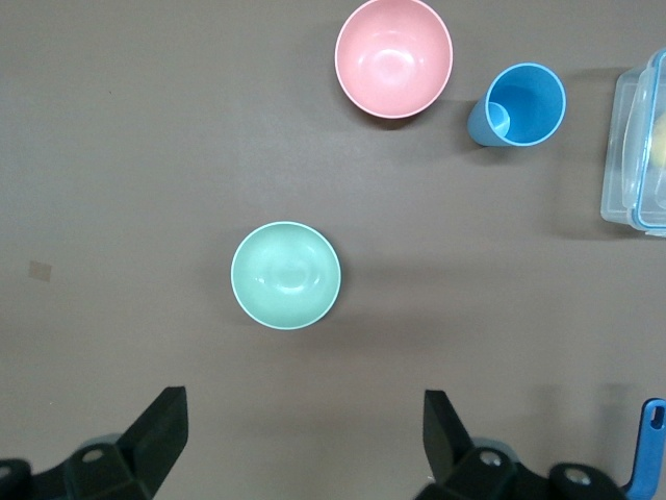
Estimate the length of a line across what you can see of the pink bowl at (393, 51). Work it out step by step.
Real size ~ 13.5 cm
Edges: (335, 59), (452, 59)
Apparent size = 452 - 335 = 117 px
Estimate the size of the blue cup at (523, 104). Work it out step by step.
Real size ~ 9.0 cm
Edges: (476, 104), (565, 104)
Apparent size = 565 - 476 = 89 px
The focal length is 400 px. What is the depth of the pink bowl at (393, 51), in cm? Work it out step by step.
Distance = focal length * real size / apparent size = 400 * 13.5 / 117 = 46.2 cm
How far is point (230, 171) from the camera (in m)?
0.534
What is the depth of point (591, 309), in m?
0.554
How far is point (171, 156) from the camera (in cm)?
53.2
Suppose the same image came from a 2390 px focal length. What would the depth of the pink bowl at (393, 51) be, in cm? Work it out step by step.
Distance = focal length * real size / apparent size = 2390 * 13.5 / 117 = 275.8 cm
